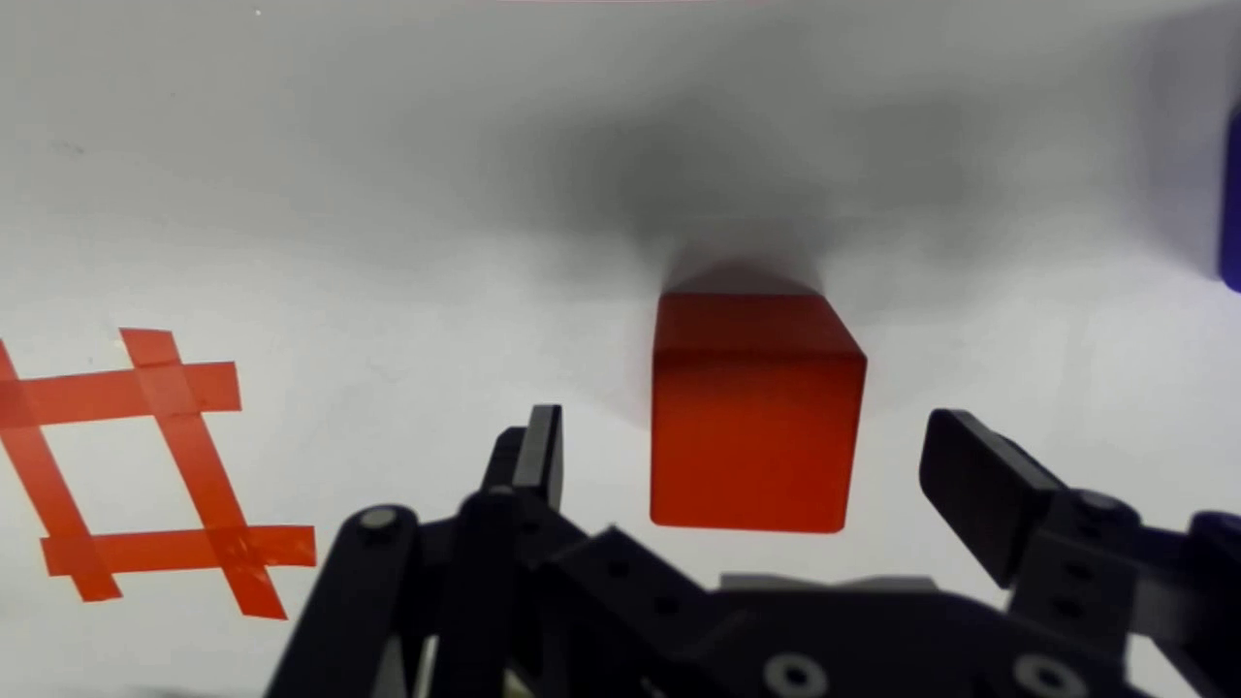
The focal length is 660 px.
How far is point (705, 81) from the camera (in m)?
0.180
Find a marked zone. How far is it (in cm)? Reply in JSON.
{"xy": [136, 475], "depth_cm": 24.6}
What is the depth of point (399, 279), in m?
0.209
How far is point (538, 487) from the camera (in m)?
0.121
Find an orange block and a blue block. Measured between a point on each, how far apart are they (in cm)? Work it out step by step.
Orange block: pixel (756, 441), depth ≈ 16.2 cm
Blue block: pixel (1232, 203), depth ≈ 17.6 cm
Offset in the image plane ≈ 14.3 cm
Depth offset = 17.6 − 16.2 = 1.4 cm
Total distance = √(offset in the image plane² + depth offset²) = √(14.3² + 1.4²) = 14.4 cm
